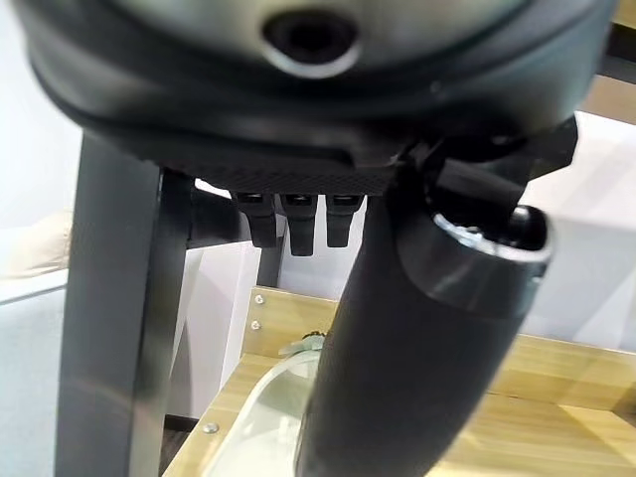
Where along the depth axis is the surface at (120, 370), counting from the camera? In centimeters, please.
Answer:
Estimated at 10 centimeters.
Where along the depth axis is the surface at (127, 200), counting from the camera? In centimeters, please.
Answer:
Estimated at 10 centimeters.
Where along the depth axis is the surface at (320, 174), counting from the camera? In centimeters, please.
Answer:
Estimated at 7 centimeters.
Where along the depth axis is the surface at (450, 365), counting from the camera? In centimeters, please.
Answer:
Estimated at 6 centimeters.
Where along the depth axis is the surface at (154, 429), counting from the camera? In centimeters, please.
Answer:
Estimated at 12 centimeters.
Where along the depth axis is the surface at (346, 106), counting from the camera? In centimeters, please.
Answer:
Estimated at 5 centimeters.
